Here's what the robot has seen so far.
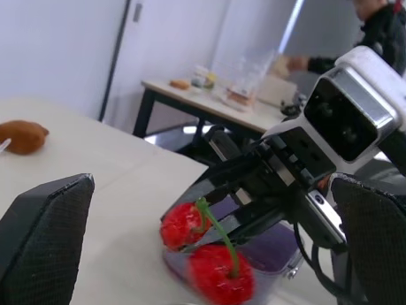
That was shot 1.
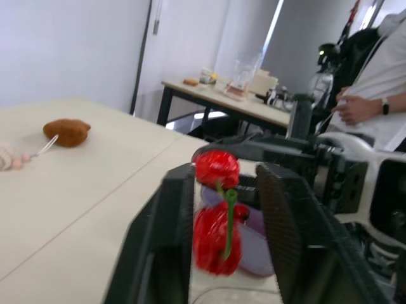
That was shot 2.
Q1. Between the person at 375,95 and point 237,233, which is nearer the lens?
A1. Point 237,233

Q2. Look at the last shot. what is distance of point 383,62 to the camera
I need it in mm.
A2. 941 mm

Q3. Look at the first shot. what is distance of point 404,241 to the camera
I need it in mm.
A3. 72 mm

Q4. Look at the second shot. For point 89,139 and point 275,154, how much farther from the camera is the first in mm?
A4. 420 mm

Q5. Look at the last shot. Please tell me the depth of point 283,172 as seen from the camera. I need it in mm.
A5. 83 mm

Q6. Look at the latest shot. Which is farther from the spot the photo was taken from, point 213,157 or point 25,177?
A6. Point 25,177

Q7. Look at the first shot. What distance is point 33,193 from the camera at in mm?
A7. 75 mm

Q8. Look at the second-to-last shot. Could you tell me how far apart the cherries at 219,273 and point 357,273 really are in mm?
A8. 86 mm

